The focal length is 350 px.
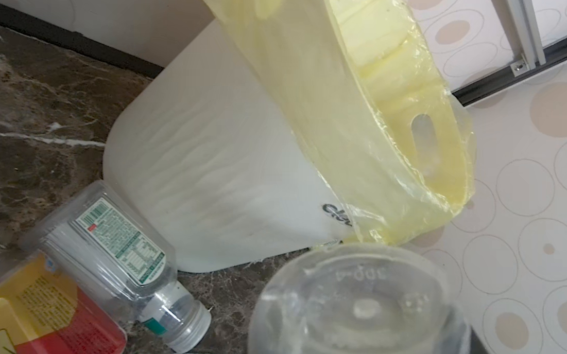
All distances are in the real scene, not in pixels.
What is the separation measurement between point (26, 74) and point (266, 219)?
267mm

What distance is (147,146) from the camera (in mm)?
336

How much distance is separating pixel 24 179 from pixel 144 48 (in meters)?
0.208

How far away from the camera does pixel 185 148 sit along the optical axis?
298 millimetres

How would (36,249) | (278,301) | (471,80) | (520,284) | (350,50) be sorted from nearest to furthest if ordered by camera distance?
(278,301) → (36,249) → (350,50) → (520,284) → (471,80)

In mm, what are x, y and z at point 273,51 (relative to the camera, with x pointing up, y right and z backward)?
(75, -5, -217)

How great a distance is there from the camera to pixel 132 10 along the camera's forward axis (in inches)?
16.81

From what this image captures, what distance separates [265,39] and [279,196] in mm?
106

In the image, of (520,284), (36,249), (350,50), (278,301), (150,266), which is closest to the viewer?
(278,301)

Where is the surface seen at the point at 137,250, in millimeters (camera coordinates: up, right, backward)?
(-55, -117, -337)

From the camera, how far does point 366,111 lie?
19.2 centimetres

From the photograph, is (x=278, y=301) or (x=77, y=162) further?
(x=77, y=162)

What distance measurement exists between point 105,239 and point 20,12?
0.841 feet

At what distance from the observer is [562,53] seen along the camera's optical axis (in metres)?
0.543

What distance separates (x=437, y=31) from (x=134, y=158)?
452 millimetres

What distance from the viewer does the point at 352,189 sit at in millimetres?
230

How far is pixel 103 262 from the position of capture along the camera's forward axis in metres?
0.320

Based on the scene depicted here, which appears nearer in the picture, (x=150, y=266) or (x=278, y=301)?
(x=278, y=301)

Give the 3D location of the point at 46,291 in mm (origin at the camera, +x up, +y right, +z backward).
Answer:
(-69, -155, -288)

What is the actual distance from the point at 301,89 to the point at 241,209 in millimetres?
117

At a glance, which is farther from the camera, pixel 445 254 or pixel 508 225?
pixel 445 254

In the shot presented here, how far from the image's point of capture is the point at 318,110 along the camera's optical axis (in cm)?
20.9

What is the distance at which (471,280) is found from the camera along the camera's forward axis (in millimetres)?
656
